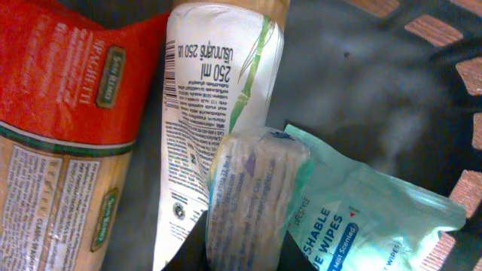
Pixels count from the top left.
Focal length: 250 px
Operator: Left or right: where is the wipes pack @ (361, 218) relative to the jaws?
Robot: right
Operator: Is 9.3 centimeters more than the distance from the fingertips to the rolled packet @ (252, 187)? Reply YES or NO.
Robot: YES
